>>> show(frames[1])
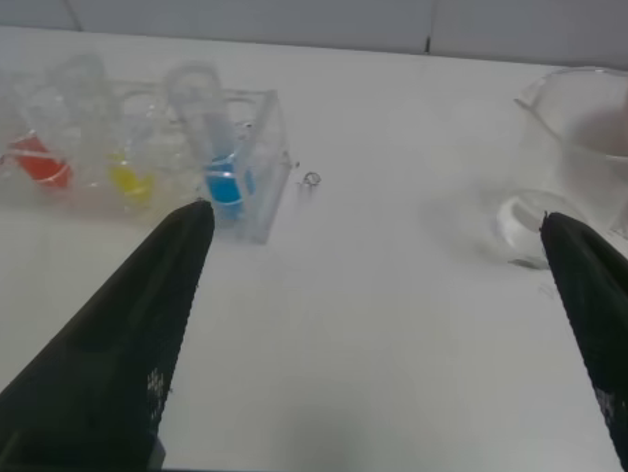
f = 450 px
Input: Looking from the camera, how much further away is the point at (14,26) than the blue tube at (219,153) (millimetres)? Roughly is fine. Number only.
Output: 262
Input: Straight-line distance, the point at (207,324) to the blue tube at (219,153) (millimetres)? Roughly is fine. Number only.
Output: 111
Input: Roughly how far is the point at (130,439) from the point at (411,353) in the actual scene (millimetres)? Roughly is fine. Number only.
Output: 216
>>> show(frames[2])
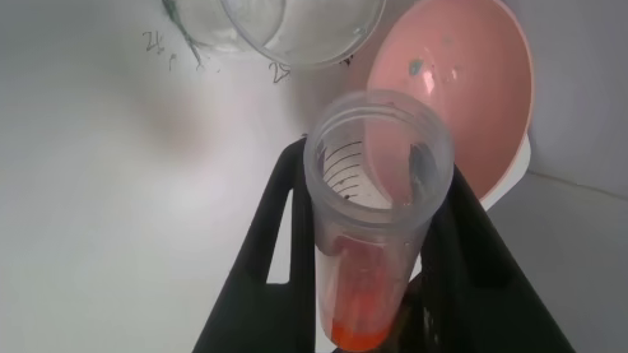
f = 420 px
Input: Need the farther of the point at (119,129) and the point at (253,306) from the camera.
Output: point at (119,129)
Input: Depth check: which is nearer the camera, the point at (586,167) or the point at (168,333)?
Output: point at (168,333)
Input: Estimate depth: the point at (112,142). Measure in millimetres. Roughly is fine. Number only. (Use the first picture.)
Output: 301
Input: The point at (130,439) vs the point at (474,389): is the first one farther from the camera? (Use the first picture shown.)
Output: No
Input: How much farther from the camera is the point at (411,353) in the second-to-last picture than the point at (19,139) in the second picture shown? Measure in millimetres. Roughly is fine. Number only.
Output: 45
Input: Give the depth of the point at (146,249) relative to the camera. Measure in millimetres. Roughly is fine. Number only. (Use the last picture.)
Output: 271
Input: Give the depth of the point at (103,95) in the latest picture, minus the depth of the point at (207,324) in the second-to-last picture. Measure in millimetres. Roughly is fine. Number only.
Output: -55
